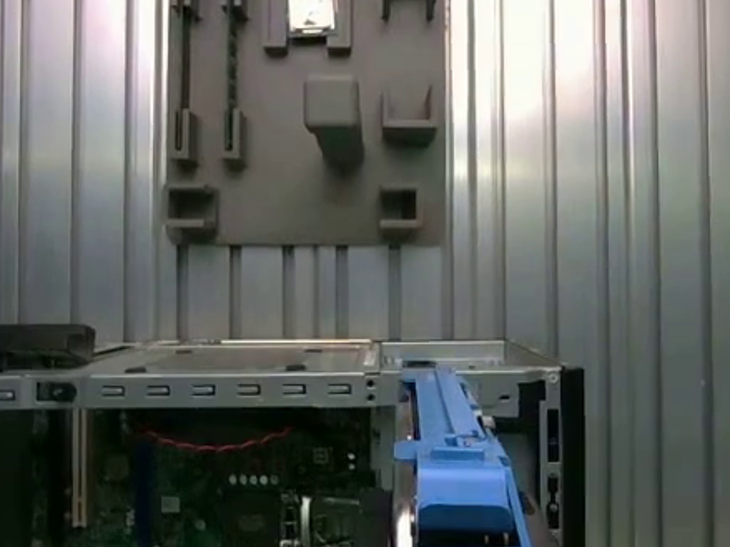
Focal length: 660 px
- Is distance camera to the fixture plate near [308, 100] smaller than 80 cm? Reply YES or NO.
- YES
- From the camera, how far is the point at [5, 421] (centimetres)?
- 44.6 cm
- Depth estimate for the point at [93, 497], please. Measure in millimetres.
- 479 mm
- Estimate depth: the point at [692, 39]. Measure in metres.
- 0.492 m
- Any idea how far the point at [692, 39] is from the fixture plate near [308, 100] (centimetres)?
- 33.0 cm
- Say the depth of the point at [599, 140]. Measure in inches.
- 19.5 in
